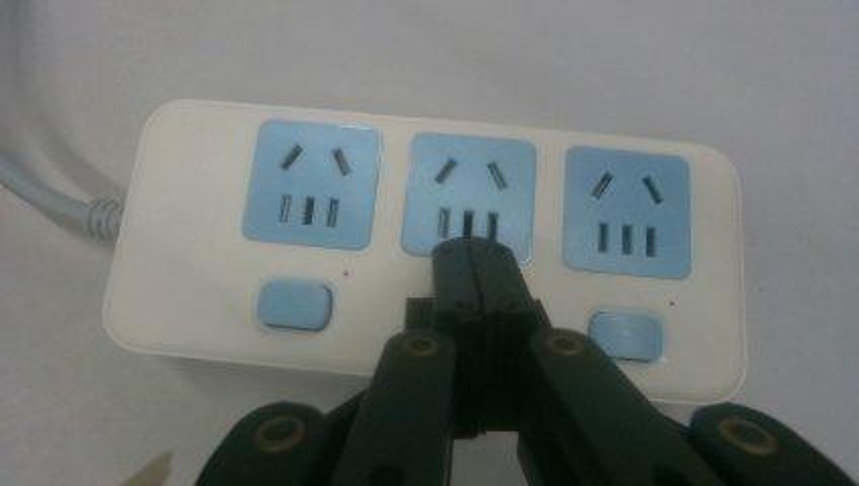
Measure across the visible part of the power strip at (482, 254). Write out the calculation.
Real span ≈ 16.2 cm
Opposite edges: (124, 223), (742, 277)
Span in pixels = √((742 − 124)² + (277 − 223)²) = 620 px
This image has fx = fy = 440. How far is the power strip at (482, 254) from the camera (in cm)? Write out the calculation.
Depth = focal length × real span / span in pixels = 440 × 16.2 / 620 = 11.5 cm
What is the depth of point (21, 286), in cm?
14.1
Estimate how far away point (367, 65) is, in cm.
15.6
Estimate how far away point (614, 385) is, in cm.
6.1
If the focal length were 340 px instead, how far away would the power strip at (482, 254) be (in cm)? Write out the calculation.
Depth = focal length × real span / span in pixels = 340 × 16.2 / 620 = 8.9 cm
